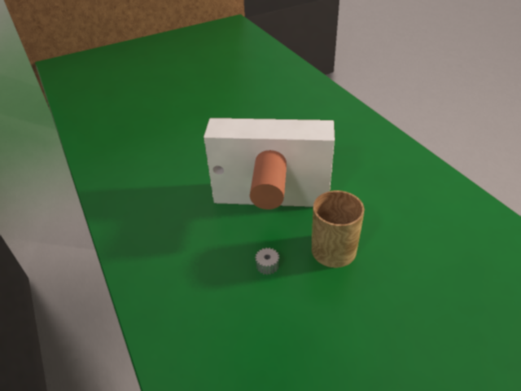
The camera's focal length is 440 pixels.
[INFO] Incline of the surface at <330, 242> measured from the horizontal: 89 deg
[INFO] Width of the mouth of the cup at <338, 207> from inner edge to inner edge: 6 cm
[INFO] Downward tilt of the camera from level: 43 deg
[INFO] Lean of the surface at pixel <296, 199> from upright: 0 deg
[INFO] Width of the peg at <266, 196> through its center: 4 cm
